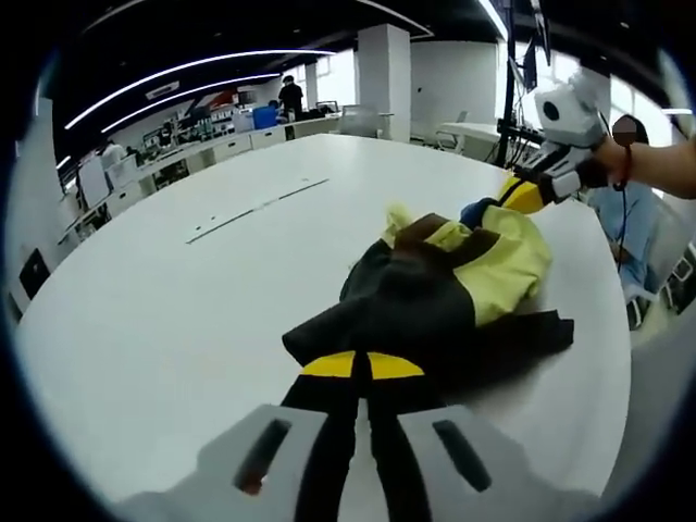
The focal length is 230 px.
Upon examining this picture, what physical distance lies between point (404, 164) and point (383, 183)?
147 mm

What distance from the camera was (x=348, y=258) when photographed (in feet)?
0.80

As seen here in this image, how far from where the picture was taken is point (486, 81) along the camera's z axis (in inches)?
112.73

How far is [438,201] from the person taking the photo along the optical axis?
0.35 metres

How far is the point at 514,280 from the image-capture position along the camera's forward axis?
131mm

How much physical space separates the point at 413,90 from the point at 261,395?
5.54 m

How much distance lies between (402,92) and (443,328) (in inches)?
186.15

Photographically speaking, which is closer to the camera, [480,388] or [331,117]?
[480,388]

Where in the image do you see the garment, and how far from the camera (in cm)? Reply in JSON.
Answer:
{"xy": [435, 294], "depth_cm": 13.3}

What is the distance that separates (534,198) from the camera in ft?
0.55

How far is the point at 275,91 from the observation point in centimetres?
534.9

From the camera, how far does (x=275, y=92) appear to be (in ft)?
17.62

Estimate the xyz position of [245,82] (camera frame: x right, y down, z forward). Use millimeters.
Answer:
(-3304, -5086, 4624)

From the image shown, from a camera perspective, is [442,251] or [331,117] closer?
[442,251]

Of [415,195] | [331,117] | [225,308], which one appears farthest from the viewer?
[331,117]

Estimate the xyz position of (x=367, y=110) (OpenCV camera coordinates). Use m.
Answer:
(0.106, -1.814, 2.438)

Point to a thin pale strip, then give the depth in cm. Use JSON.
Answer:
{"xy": [258, 208], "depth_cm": 35.4}

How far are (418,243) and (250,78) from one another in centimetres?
759.5

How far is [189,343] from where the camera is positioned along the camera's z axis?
0.15 m
